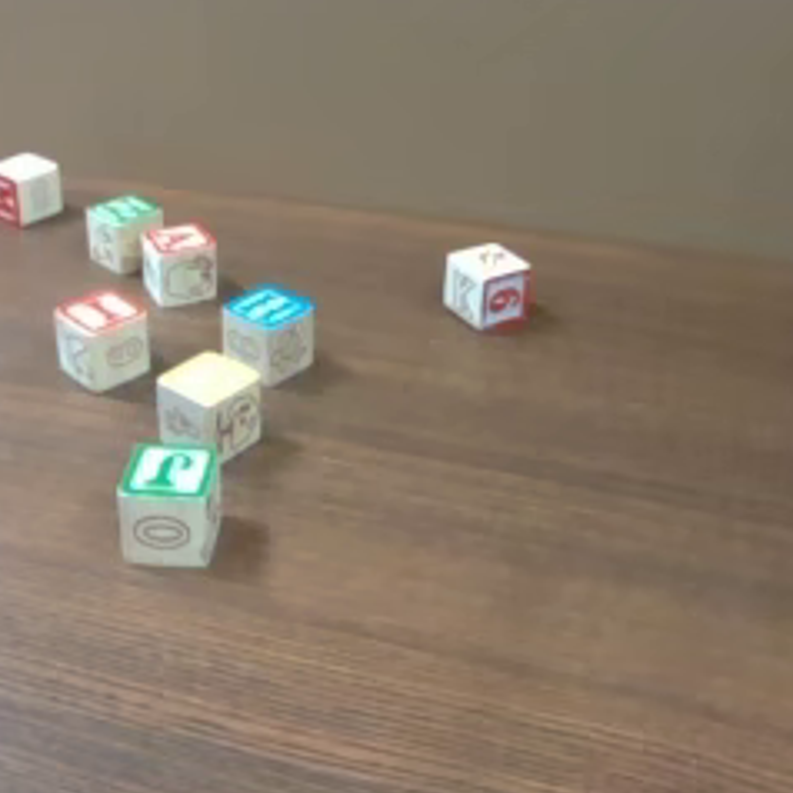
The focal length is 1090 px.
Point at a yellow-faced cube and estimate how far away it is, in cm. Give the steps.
Location: (211, 388)
Edge pixels: (158, 408), (258, 408)
Size in pixels = 258 − 158 = 100 px
Actual size ≈ 3.8 cm
Depth = focal length × actual size / size in pixels = 1090 × 3.8 / 100 = 41.4 cm
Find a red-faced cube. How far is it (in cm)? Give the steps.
Location: (484, 271)
Edge pixels: (488, 244), (488, 328)
Size in pixels = 328 − 244 = 84 px
Actual size ≈ 4.0 cm
Depth = focal length × actual size / size in pixels = 1090 × 4.0 / 84 = 51.9 cm
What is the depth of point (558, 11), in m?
0.58
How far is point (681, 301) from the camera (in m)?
0.56
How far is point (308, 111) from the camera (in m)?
0.64
